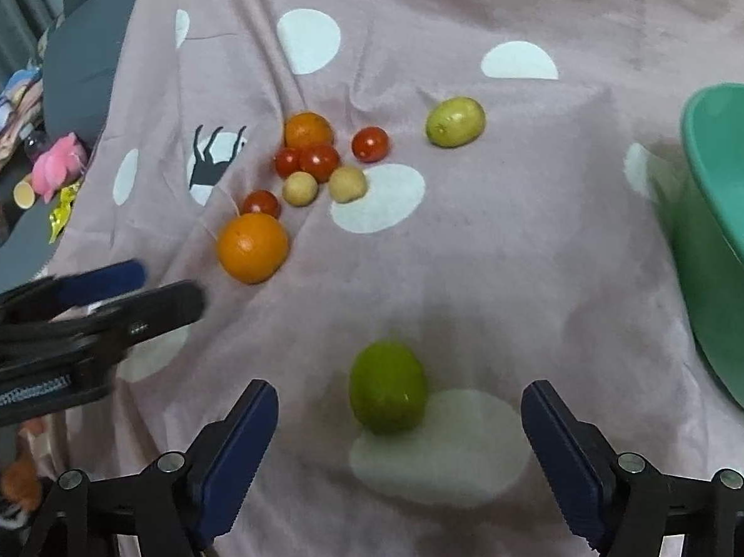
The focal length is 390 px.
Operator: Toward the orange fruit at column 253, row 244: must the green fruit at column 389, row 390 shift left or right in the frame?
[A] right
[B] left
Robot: [B]
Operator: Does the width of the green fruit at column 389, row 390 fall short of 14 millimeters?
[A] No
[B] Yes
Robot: [A]
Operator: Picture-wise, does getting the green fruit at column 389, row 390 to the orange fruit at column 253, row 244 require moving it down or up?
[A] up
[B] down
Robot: [A]
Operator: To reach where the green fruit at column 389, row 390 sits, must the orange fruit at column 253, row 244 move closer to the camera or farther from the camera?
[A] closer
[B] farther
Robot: [A]
